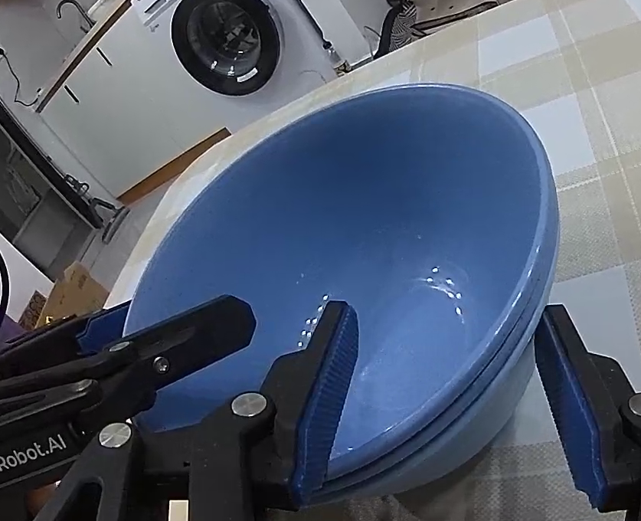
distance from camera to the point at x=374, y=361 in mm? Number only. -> 211
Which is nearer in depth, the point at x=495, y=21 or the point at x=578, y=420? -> point at x=578, y=420
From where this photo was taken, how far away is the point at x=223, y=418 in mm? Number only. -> 85
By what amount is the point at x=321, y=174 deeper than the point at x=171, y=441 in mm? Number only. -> 140
